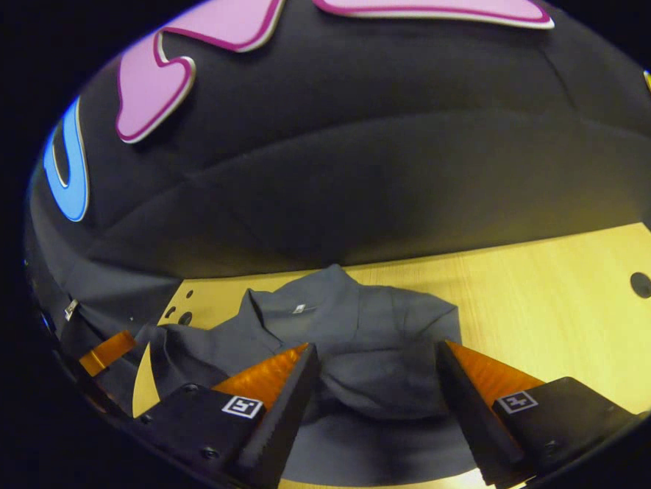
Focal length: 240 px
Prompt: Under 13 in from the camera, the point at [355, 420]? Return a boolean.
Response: true

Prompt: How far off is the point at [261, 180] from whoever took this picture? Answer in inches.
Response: 8.2 in

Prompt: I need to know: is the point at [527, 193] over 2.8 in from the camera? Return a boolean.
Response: true

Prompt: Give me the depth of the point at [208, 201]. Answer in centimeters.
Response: 24.2 cm

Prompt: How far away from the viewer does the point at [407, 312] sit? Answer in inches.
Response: 10.2 in

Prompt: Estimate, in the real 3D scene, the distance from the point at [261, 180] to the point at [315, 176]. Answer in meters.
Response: 0.052 m

